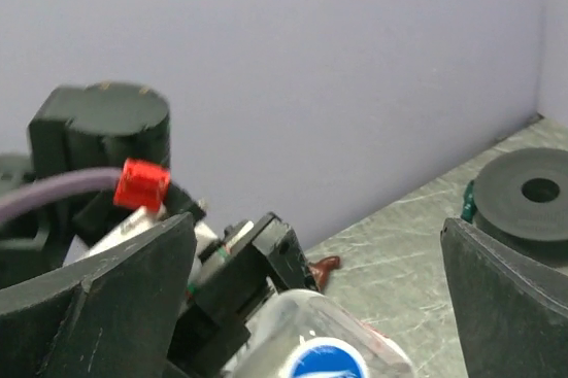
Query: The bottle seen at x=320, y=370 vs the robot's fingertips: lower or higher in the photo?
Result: lower
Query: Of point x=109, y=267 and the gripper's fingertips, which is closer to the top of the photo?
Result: the gripper's fingertips
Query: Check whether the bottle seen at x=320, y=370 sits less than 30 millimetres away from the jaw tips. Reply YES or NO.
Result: NO
